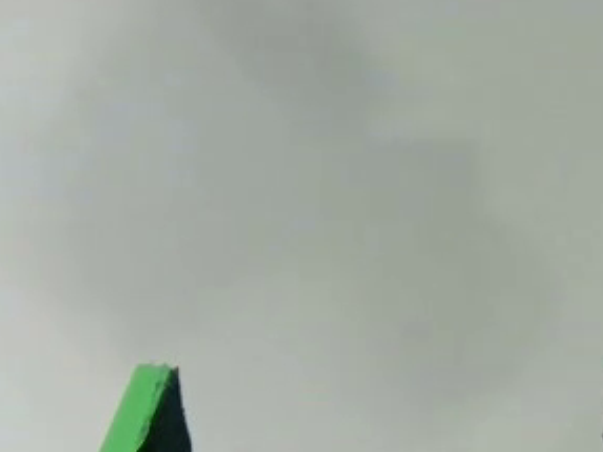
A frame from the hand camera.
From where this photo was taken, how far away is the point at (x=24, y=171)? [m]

0.335

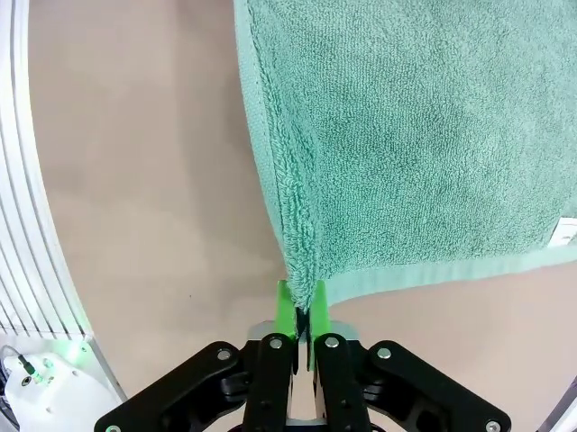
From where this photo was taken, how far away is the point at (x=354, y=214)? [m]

0.178

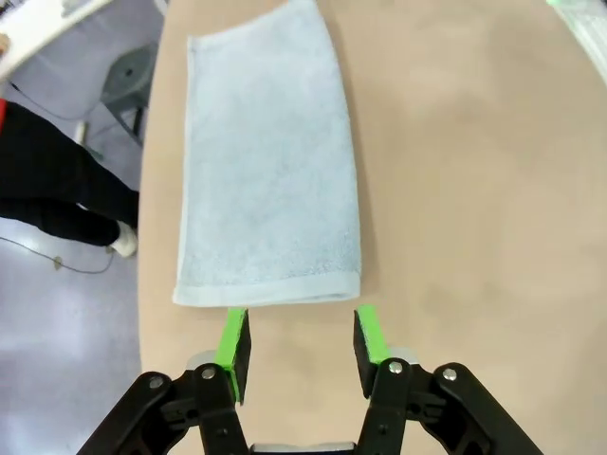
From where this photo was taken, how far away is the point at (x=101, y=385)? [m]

1.292

